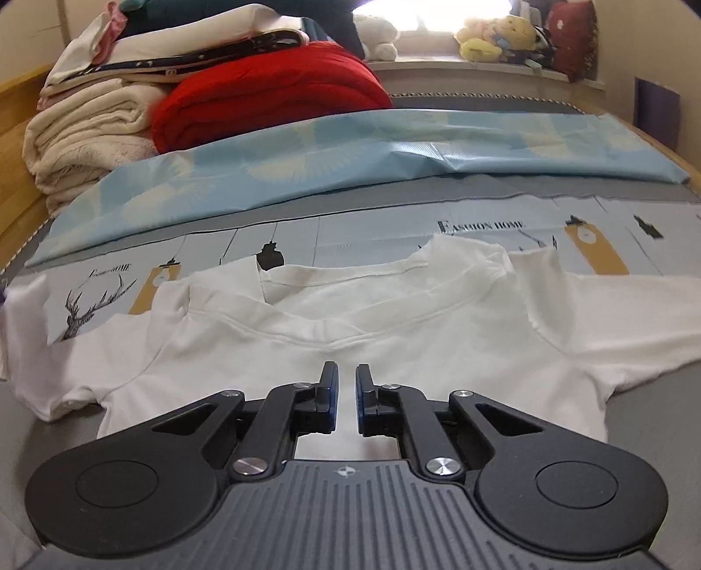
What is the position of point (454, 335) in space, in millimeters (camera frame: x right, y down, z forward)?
(101, 40, 294)

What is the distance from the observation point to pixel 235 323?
1.080 feet

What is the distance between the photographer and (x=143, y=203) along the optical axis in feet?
1.928

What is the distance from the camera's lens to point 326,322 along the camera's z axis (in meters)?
0.325

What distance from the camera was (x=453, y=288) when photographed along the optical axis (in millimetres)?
330

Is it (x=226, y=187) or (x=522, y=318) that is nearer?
(x=522, y=318)

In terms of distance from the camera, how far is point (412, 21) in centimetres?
145.9

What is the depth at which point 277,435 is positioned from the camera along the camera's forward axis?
0.069m

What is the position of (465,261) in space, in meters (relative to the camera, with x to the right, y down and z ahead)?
(0.134, -0.034, 0.349)

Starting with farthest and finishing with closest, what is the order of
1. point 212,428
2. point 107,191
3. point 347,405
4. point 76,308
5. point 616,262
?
point 107,191, point 76,308, point 616,262, point 347,405, point 212,428

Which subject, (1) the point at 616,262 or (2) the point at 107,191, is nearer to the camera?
(1) the point at 616,262

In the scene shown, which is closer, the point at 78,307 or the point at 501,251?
the point at 501,251

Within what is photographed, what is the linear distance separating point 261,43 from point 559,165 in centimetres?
71.8

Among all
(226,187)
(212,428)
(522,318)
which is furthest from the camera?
(226,187)

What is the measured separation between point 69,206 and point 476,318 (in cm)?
104.4

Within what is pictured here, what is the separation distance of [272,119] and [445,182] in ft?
1.320

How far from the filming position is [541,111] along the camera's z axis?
84.3 centimetres

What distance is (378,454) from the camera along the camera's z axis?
0.201 metres

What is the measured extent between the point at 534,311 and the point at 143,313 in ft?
1.525

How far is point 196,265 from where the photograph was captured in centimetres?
43.9

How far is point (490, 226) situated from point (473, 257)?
0.092m

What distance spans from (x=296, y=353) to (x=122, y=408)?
7.67 inches

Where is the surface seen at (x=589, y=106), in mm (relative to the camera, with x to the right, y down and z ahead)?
(997, -759, 900)
